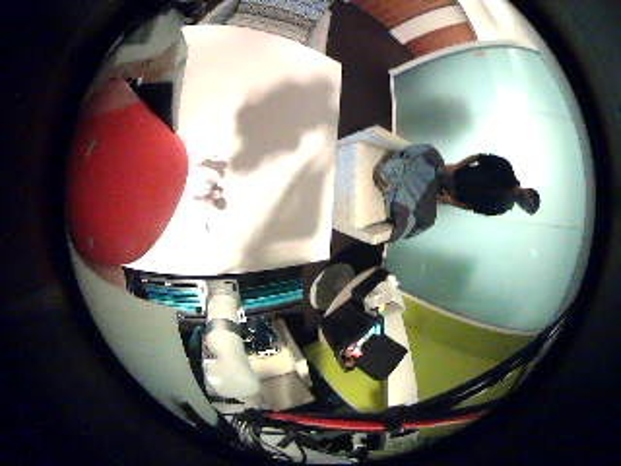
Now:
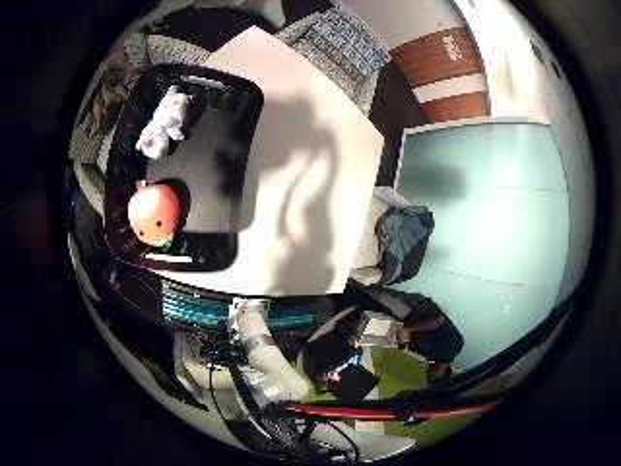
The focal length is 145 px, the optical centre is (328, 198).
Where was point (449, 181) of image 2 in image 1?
[450, 114]
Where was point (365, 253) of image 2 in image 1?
[369, 208]
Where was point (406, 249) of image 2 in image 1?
[416, 196]
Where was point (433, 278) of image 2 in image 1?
[454, 226]
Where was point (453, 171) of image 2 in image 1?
[452, 103]
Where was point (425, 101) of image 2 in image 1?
[407, 41]
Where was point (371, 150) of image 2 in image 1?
[322, 78]
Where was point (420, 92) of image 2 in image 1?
[398, 33]
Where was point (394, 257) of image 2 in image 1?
[404, 207]
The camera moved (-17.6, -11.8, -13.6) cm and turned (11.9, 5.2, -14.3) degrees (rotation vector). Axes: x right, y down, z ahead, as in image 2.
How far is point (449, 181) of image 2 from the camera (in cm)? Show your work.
Match in image 1: (450, 114)
Lens distortion: too large to triangulate
Estimated depth ≈ 170.2 cm
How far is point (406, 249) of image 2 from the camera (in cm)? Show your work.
Match in image 1: (416, 196)
Lens distortion: too large to triangulate
Estimated depth ≈ 130.5 cm
